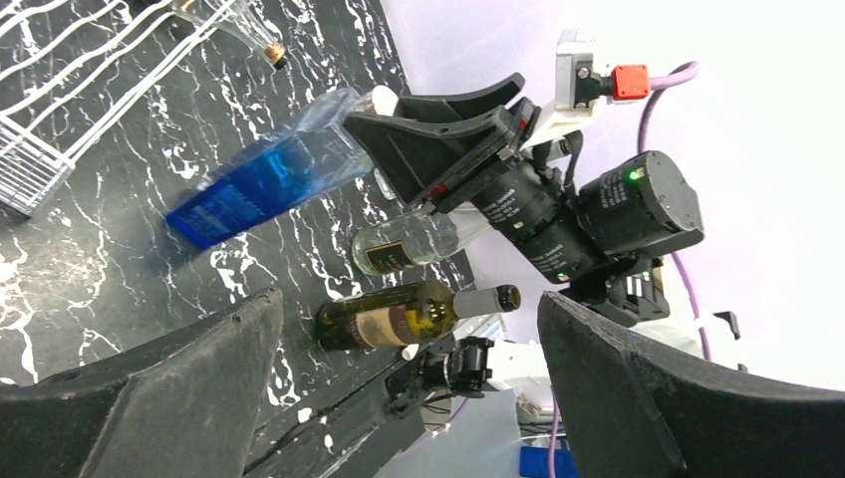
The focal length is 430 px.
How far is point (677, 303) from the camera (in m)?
0.38
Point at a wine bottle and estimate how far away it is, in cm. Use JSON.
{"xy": [400, 316], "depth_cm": 50.3}
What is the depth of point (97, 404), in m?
0.06
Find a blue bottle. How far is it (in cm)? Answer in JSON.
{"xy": [306, 158], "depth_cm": 34.2}
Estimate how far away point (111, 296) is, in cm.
42.4
